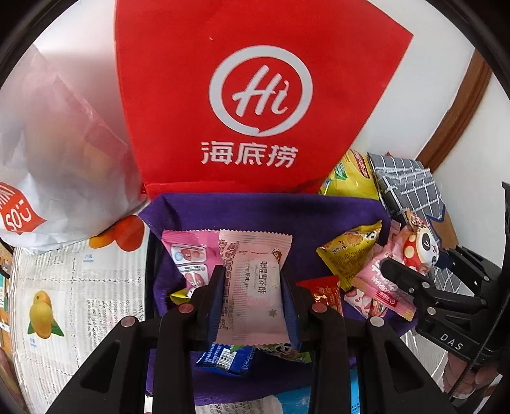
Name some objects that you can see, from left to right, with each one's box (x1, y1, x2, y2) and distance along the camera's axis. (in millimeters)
- purple fabric storage bin: [139, 193, 412, 405], 252 mm
- yellow snack packet: [169, 288, 190, 305], 149 mm
- blue snack packet: [196, 344, 255, 377], 139 mm
- red snack packet: [296, 276, 343, 316], 188 mm
- yellow snack packet: [316, 221, 382, 292], 200 mm
- yellow chip bag: [319, 150, 379, 200], 275 mm

